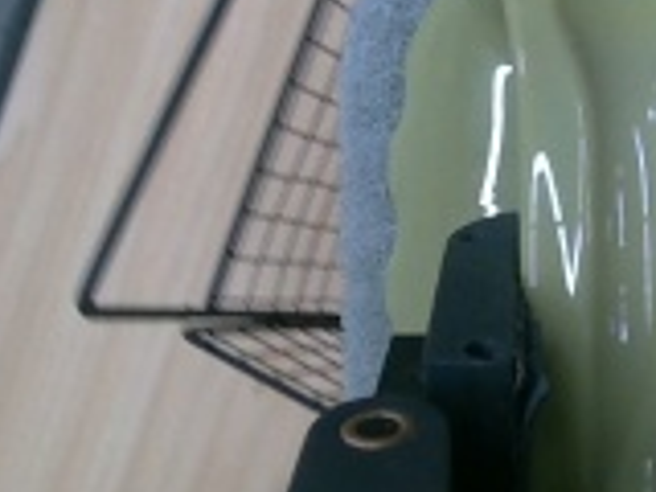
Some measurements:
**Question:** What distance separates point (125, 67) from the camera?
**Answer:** 40.0 centimeters

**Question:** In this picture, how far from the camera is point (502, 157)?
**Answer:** 10.1 centimeters

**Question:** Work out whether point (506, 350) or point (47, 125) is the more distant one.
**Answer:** point (47, 125)

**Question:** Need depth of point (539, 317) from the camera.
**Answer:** 8.6 centimeters

